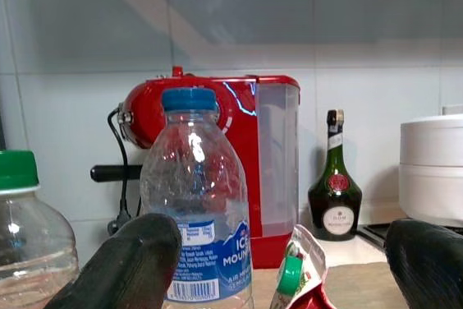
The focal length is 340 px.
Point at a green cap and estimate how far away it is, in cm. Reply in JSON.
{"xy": [13, 166], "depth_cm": 16.5}
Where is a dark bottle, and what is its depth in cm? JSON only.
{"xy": [334, 196], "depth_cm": 59.2}
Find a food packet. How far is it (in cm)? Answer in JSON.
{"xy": [300, 305], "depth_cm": 22.3}
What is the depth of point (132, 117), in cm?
43.1
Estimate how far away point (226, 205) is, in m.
0.174
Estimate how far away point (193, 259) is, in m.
0.168
